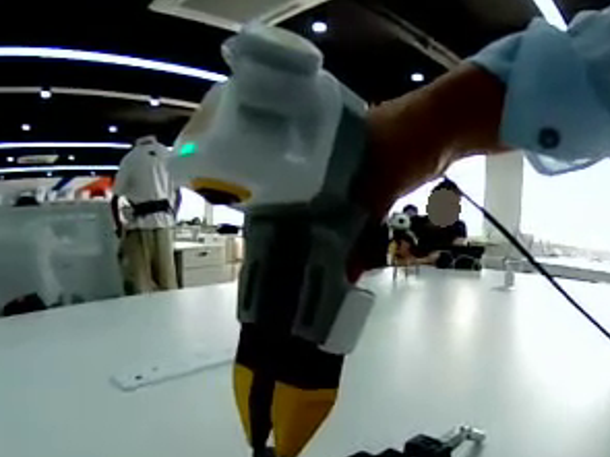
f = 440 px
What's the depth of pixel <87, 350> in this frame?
24 inches
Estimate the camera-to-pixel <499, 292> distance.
47 inches
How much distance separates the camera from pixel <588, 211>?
172 inches
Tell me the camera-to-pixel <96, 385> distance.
18 inches
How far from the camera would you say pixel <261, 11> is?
118 inches
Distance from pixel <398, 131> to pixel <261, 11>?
128 inches
